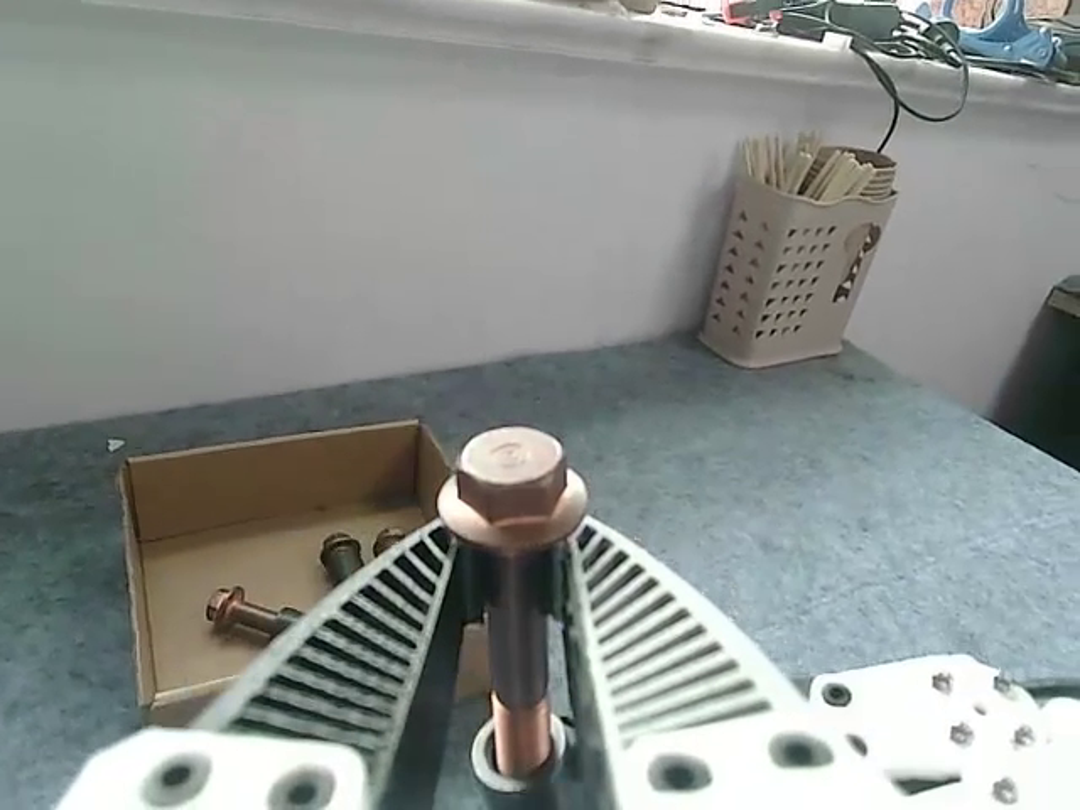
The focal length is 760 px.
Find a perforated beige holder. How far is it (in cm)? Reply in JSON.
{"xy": [797, 253], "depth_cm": 64.4}
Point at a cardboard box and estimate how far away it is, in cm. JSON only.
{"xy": [226, 515], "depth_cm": 40.3}
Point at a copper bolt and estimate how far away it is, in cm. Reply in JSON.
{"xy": [230, 611], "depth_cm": 34.2}
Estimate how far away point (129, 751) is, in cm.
7.2
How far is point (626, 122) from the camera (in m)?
0.576
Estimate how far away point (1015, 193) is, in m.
0.900
